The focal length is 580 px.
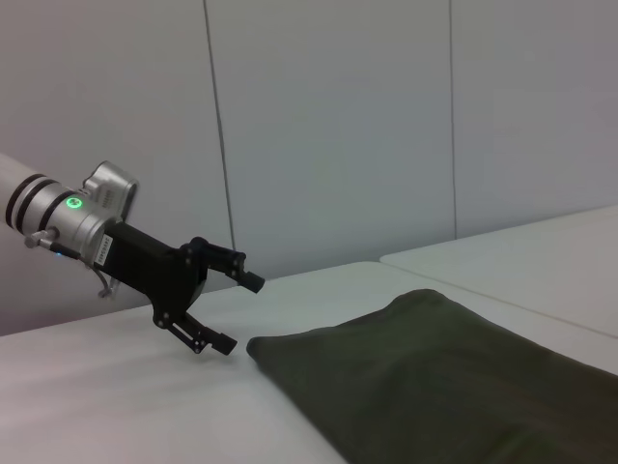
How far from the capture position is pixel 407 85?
0.94 metres

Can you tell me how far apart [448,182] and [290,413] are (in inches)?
25.38

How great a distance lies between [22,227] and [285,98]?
1.435 ft

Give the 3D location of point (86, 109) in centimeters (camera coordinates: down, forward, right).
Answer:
(-15.8, 75.6, -29.3)

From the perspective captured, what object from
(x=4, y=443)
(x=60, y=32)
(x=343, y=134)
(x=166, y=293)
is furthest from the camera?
(x=343, y=134)

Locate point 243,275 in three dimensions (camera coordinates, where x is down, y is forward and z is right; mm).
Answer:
(41, 553, -67)

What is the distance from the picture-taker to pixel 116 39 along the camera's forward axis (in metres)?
0.76

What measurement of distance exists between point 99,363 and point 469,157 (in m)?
0.69

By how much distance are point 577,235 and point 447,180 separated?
0.22 m

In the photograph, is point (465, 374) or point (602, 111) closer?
point (465, 374)

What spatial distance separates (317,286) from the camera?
787 mm

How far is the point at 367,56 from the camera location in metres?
0.90

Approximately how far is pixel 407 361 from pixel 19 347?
430 millimetres

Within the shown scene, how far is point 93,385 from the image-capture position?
535 millimetres

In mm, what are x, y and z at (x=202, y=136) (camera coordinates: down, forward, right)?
(-135, 821, -158)

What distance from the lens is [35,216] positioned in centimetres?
53.1

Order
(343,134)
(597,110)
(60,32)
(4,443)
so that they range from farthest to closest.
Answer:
(597,110) → (343,134) → (60,32) → (4,443)

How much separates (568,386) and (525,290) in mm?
255

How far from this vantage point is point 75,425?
1.519ft

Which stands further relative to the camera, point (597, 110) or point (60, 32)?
point (597, 110)

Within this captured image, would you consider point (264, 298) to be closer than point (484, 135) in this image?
Yes

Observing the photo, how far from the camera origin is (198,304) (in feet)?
2.46

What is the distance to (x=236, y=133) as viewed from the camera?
84.0 cm
